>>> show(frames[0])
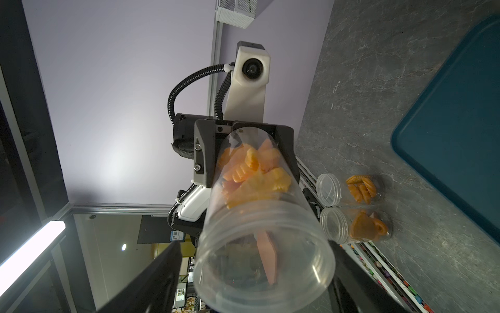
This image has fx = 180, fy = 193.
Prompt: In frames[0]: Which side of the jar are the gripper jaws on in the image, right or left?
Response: Left.

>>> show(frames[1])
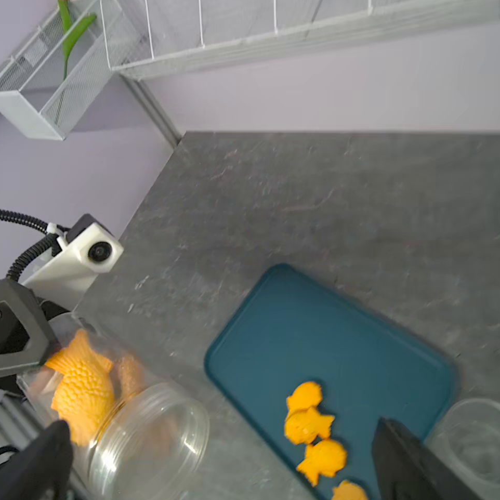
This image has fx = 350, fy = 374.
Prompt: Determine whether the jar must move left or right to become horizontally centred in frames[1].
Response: Right.

